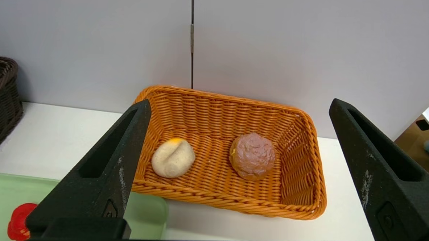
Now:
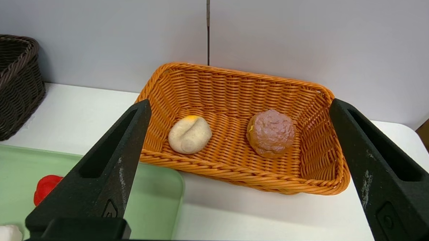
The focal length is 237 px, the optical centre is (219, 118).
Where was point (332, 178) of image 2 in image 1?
[310, 203]
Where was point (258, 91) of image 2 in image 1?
[240, 114]
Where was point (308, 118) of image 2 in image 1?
[287, 140]
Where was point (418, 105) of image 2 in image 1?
[387, 127]
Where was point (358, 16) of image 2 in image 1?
[332, 47]
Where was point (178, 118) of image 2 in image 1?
[161, 140]
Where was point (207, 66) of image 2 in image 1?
[190, 90]
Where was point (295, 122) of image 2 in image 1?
[276, 144]
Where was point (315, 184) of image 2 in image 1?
[294, 209]
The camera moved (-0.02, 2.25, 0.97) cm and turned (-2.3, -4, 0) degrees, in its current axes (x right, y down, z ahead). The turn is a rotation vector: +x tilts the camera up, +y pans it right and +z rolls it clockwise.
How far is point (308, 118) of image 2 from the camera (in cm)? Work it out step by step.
Match in image 1: (287, 140)
Lens distortion: small
Without the rotation = (287, 140) rotated by (2.3, 4, 0) degrees = (305, 131)
Parallax in y = 131 - 118 = 13 px
Pixels from centre = 131 - 118 = 13 px
Depth = (focal length · move down - pixels from centre · move ahead) / parallax = (237 · 2.25 - 13 · 0.97) / 13 = (533.25 - 12.61) / 13 = 520.64 / 13 = 40.0 cm
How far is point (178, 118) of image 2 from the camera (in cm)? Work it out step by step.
Match in image 1: (161, 140)
Lens distortion: small
Without the rotation = (161, 140) rotated by (2.3, 4, 0) degrees = (178, 130)
Parallax in y = 130 - 118 = 12 px
Pixels from centre = 130 - 118 = 12 px
Depth = (focal length · move down - pixels from centre · move ahead) / parallax = (237 · 2.25 - 12 · 0.97) / 12 = (533.25 - 11.64) / 12 = 521.61 / 12 = 43.5 cm
